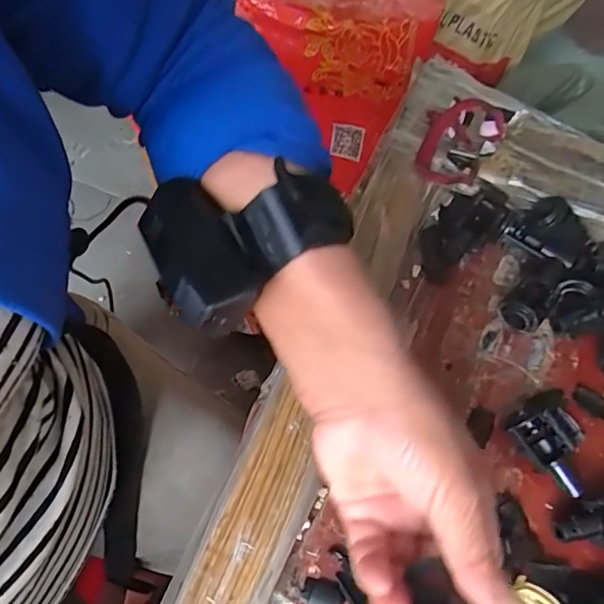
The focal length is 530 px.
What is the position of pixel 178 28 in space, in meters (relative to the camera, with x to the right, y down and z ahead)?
(-0.055, -0.121, 0.239)

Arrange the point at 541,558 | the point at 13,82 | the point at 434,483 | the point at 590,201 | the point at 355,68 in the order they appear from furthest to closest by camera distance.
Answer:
the point at 355,68 → the point at 590,201 → the point at 541,558 → the point at 434,483 → the point at 13,82

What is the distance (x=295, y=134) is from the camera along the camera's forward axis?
0.240 metres

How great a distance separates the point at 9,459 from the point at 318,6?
1.964ft

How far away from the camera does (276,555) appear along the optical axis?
0.875 ft

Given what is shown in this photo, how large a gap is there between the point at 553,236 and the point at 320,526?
0.242 metres

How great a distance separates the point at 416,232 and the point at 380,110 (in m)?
0.349

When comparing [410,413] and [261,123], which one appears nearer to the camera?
[410,413]

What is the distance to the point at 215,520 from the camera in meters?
0.269

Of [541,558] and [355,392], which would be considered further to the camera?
[541,558]

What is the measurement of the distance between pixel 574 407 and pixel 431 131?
215 millimetres

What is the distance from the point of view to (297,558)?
0.279m

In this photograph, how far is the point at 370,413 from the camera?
0.697ft

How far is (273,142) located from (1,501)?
20.8 cm

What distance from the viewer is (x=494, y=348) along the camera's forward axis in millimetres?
355

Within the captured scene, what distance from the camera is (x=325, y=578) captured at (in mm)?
277

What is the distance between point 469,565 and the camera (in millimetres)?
195

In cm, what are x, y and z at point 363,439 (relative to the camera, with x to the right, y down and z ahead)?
(2.5, 5.6, 21.5)

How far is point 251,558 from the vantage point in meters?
0.263

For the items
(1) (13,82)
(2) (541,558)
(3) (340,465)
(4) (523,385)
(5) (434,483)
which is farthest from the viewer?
(4) (523,385)

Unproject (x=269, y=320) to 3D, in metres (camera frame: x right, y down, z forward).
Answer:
(-0.015, 0.009, 0.242)

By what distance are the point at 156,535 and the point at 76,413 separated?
0.526 feet

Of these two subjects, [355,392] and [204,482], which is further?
[204,482]
